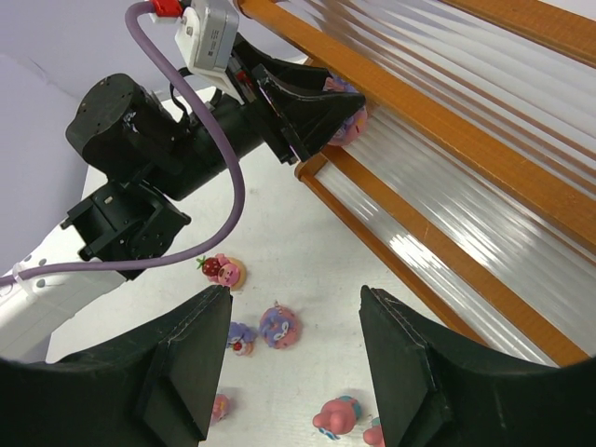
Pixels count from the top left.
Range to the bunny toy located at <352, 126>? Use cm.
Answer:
36.7 cm
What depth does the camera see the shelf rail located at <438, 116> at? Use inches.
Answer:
8.9 in
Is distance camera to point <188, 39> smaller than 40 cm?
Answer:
Yes
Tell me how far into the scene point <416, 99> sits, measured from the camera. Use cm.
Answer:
23.6 cm
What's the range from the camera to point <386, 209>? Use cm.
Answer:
36.5 cm
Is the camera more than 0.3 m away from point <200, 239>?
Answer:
Yes
